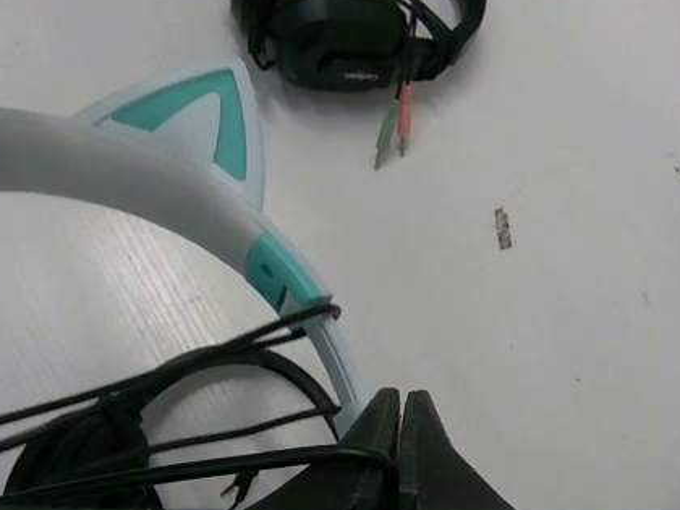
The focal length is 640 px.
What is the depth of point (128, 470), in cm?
29.6
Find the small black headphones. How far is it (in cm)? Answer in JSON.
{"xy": [340, 34], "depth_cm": 37.8}
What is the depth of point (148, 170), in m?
0.16
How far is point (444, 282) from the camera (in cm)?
41.6
